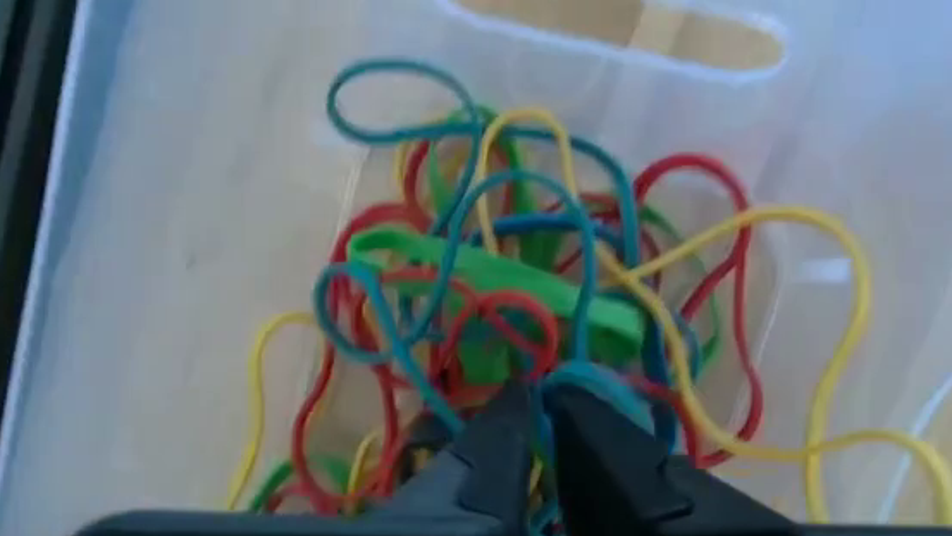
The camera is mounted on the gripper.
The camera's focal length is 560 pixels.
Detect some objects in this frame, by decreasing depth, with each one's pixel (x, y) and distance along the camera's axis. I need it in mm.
yellow rubber band: [248, 461], 164 mm
green rubber band: [338, 469], 155 mm
yellow rubber band: [358, 466], 151 mm
red rubber band: [417, 157], 149 mm
red rubber band: [610, 211], 137 mm
green rubber band: [488, 362], 127 mm
red rubber band: [656, 392], 123 mm
green rubber band: [617, 328], 120 mm

